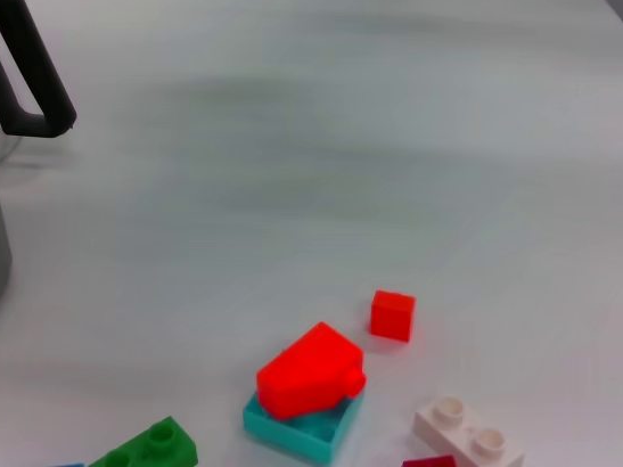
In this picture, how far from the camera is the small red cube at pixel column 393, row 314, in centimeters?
The small red cube at pixel column 393, row 314 appears at a camera distance of 26.6 cm.
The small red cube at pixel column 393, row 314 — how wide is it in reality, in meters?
The breadth of the small red cube at pixel column 393, row 314 is about 0.016 m.
